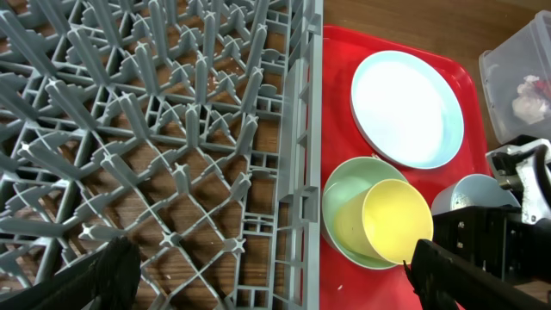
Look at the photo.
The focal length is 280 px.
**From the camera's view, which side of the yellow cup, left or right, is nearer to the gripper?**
left

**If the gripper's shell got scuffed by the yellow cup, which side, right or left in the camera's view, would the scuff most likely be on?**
right

